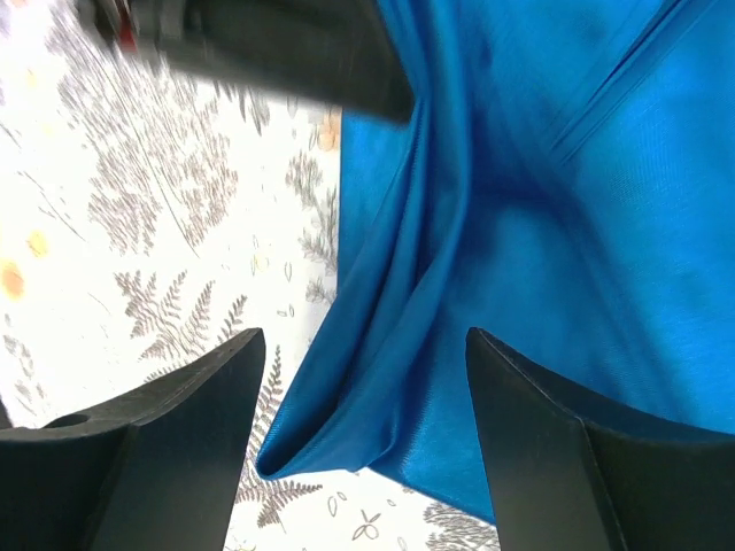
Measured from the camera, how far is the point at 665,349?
0.15 m

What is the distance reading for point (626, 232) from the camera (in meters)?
0.15

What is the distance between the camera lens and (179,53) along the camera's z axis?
0.11 meters

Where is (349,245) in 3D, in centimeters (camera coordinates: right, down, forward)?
(-0.7, -1.4, 18.4)

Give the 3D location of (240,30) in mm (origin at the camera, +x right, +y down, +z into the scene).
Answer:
(-35, -68, 122)

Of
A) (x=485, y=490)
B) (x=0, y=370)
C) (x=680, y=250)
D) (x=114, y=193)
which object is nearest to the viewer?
(x=680, y=250)

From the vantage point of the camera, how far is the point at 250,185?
20.3cm

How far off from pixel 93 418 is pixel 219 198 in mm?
151

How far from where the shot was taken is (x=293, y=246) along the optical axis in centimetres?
19.9

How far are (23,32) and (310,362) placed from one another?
0.26 meters

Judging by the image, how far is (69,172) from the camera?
0.25 metres

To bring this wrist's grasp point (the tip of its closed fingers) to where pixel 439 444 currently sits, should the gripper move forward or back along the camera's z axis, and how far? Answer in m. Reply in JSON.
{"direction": "forward", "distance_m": 0.032}

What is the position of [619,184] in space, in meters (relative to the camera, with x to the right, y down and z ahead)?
(0.082, -0.031, 0.145)

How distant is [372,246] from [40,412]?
0.878ft

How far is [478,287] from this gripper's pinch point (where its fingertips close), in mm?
48

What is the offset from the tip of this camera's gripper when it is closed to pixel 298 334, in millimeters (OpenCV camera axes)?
(-30, 5, 55)

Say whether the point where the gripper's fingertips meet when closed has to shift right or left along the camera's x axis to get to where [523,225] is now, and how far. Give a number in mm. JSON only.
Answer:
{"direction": "right", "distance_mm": 56}

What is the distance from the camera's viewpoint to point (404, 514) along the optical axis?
19.5 centimetres

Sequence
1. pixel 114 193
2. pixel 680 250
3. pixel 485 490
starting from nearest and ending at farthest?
pixel 680 250 < pixel 485 490 < pixel 114 193

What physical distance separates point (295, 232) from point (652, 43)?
5.63 inches

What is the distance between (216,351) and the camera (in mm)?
119

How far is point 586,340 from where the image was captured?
0.511ft

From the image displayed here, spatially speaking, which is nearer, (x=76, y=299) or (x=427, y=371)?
(x=427, y=371)

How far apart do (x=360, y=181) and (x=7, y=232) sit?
0.801 feet

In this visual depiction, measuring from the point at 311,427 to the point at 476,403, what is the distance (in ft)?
0.20

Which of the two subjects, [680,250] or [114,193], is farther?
[114,193]

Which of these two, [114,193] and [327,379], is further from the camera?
[114,193]
